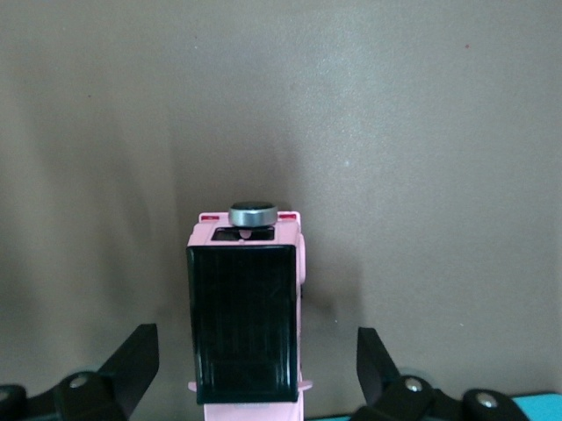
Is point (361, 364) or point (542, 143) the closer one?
point (361, 364)

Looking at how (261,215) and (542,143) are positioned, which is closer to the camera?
(261,215)

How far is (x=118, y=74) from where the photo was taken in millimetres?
168

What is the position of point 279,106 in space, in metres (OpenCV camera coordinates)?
(-0.002, -0.054, 0.173)

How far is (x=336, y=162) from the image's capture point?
17.8 cm

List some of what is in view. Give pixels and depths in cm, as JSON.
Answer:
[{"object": "car", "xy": [245, 324], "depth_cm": 13.4}]

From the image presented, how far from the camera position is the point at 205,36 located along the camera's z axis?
0.17 meters

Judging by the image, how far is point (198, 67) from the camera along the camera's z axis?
6.64 inches

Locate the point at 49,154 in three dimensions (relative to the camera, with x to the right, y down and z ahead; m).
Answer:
(-0.121, -0.030, 0.174)

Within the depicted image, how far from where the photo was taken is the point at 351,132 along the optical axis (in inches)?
6.91

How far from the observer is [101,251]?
0.18 meters

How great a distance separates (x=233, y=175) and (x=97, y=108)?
0.08 m

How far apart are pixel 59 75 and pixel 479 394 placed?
0.721ft

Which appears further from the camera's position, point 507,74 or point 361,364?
point 507,74

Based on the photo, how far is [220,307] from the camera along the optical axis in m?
0.13

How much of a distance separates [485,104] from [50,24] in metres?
0.22

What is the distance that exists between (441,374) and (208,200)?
16.9cm

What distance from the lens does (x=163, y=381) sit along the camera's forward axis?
7.74 inches
